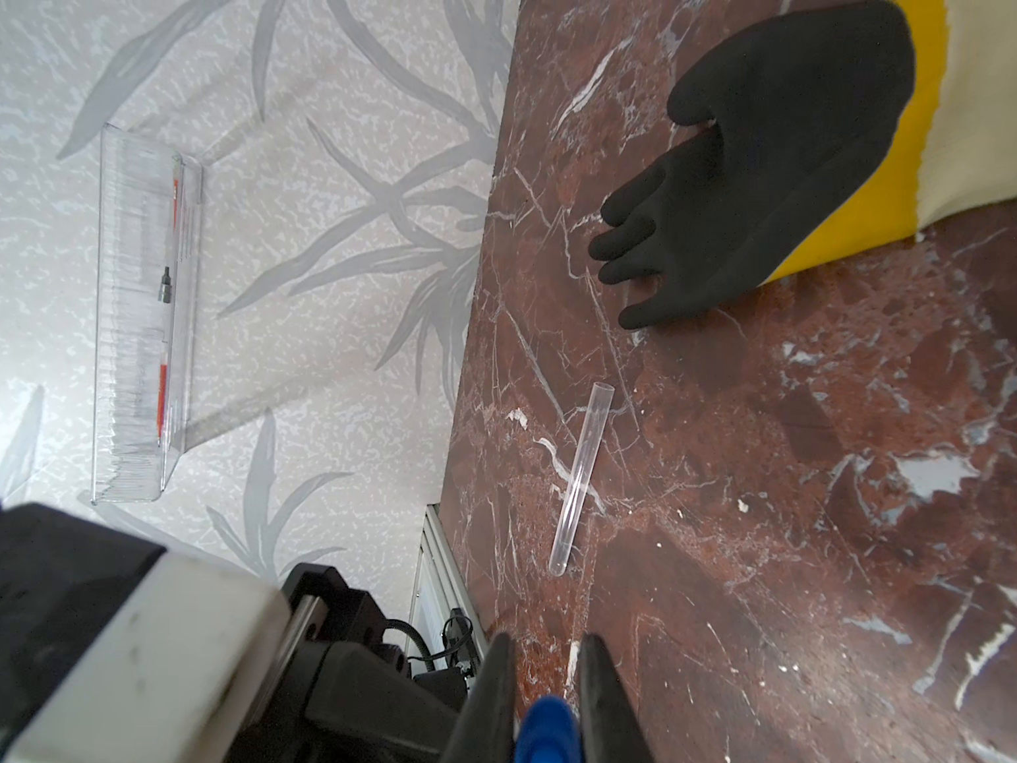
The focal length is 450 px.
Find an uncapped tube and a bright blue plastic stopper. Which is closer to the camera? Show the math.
Uncapped tube: at (580, 479), depth ≈ 33.4 cm
Bright blue plastic stopper: at (546, 742), depth ≈ 7.9 cm
Depths: 7.9 < 33.4
Closer to the camera: bright blue plastic stopper
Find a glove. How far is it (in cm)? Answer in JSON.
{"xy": [766, 170], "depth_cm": 20.0}
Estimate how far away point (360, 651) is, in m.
0.136
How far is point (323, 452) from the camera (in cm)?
65.8
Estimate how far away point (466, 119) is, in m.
0.601
